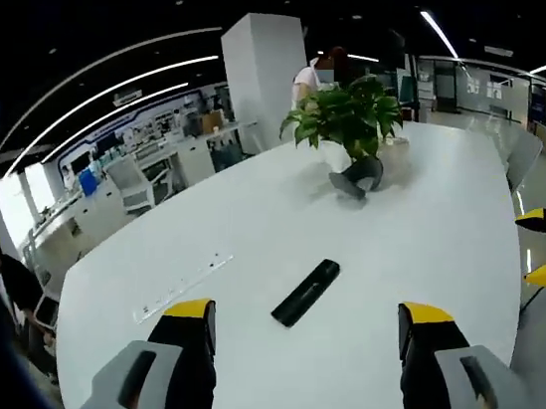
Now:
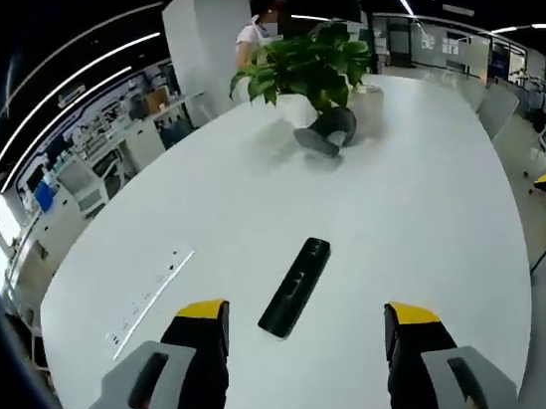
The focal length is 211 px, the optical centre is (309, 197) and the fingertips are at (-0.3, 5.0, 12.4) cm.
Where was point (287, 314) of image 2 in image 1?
[297, 309]
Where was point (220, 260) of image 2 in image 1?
[252, 265]
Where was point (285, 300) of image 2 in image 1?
[297, 299]
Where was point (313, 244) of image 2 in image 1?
[327, 264]
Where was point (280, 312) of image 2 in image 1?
[292, 307]
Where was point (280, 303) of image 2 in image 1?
[293, 300]
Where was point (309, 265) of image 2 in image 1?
[321, 278]
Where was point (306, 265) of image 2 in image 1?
[319, 278]
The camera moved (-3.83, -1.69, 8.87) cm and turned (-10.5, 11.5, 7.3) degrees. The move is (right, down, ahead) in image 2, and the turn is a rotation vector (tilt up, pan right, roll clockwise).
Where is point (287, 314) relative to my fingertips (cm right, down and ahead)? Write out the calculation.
In image 1: (297, 309)
Lens distortion: large, but it has little effect on this depth
Corrected for the turn = (297, 309) rotated by (10.5, -11.5, -7.3) degrees = (267, 269)
Disparity in y = 269 - 314 = -45 px
Pixels from centre = 269 - 197 = 72 px
Depth = (focal length * move down - pixels from centre * move ahead) / disparity = (211 * (-1.69) - 72 * 8.87) / (-45) = (-356.59 - 638.64) / (-45) = -995.23 / (-45) = 22.1 cm
Right of the camera: about -2.6 cm
Down from the camera: about 13.8 cm
From the fingertips = (right, down, depth) - fingertips = (-2.6, 13.8, 22.1) - (-0.3, 5.0, 12.4) = (-2.3, 8.8, 9.7) cm
Would the fingertips close on that exact spot? no
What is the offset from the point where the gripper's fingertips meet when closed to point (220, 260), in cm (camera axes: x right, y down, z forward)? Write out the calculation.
In image 1: (252, 265)
Lens distortion: small
Corrected for the turn = (252, 265) rotated by (10.5, -11.5, -7.3) degrees = (214, 237)
Disparity in y = 237 - 260 = -23 px
Pixels from centre = 237 - 197 = 40 px
Depth = (focal length * move down - pixels from centre * move ahead) / disparity = (211 * (-1.69) - 40 * 8.87) / (-23) = (-356.59 - 354.8) / (-23) = -711.39 / (-23) = 30.9 cm
Right of the camera: about -14.6 cm
Down from the camera: about 10.1 cm
From the fingertips = (right, down, depth) - fingertips = (-14.6, 10.1, 30.9) - (-0.3, 5.0, 12.4) = (-14.3, 5.1, 18.5) cm
Would the fingertips close on that exact spot? no
